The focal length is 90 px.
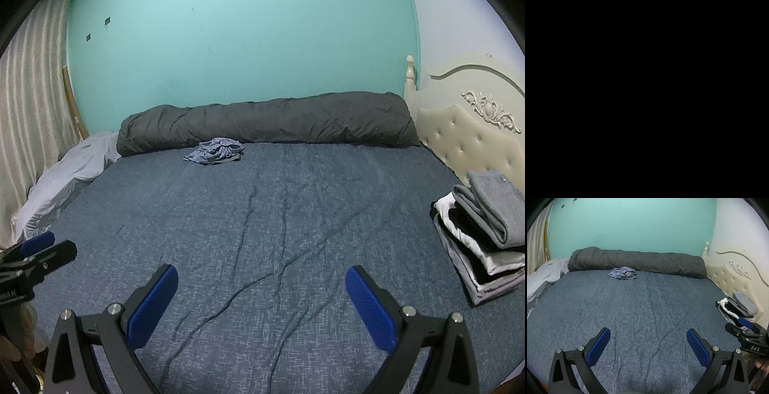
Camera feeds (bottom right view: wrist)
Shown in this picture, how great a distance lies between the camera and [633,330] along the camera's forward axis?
0.430 m

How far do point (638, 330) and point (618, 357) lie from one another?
0.166 meters

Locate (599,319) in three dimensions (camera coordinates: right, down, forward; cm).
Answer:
(-25.7, 9.9, 43.2)

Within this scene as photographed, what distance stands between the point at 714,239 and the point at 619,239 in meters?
1.444

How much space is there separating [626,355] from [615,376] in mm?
107

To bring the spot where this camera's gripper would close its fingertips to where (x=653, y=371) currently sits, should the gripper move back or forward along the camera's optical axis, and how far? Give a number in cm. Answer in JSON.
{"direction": "forward", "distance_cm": 15.6}

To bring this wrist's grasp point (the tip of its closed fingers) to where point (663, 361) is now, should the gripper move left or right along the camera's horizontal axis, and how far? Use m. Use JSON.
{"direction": "right", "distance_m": 0.061}

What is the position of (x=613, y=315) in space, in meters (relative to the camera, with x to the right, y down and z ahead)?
(-0.189, 0.083, 0.472)

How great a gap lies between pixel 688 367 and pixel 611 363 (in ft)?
1.059

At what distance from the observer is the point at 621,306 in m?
0.542

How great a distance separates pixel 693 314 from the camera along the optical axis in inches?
22.88

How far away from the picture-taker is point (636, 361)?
31.2 centimetres

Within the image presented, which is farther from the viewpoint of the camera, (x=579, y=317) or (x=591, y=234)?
(x=591, y=234)

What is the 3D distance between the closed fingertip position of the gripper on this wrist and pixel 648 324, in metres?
0.353

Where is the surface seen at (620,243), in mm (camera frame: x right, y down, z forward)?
(-347, -714, 988)

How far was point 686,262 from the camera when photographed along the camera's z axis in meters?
1.019

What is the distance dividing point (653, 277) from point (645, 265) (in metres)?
0.176

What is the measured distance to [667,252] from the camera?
114.0 cm

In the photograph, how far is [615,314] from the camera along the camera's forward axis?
48.3cm

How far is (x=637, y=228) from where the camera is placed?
2.971 ft

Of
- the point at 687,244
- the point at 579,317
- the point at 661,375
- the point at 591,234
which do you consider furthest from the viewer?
the point at 687,244

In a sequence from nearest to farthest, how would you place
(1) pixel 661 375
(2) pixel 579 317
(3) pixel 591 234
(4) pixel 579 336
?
(1) pixel 661 375 < (4) pixel 579 336 < (2) pixel 579 317 < (3) pixel 591 234

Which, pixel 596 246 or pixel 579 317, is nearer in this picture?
pixel 579 317

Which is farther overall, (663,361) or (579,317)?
(579,317)

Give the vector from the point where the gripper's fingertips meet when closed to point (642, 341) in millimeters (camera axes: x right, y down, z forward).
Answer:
(-25, 152, 258)

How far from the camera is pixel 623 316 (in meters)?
0.484

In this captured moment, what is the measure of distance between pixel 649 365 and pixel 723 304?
0.725 metres
